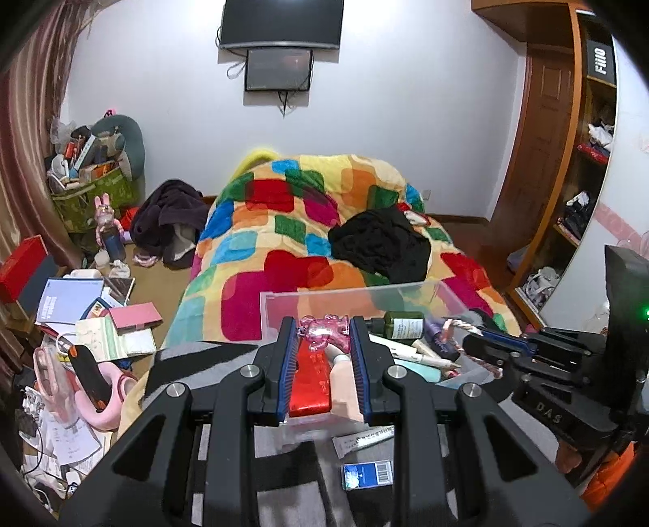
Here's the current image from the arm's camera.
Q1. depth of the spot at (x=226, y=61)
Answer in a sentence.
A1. The camera sees the spot at (x=226, y=61) at a depth of 108.4 cm.

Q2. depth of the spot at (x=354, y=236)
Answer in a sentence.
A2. The camera sees the spot at (x=354, y=236) at a depth of 73.2 cm.

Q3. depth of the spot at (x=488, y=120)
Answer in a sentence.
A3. The camera sees the spot at (x=488, y=120) at a depth of 156.9 cm.

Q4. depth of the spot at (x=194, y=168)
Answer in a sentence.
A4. The camera sees the spot at (x=194, y=168) at a depth of 147.1 cm.

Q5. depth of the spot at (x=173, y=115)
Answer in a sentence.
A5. The camera sees the spot at (x=173, y=115) at a depth of 120.5 cm.

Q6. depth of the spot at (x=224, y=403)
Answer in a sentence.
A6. The camera sees the spot at (x=224, y=403) at a depth of 6.1 cm.

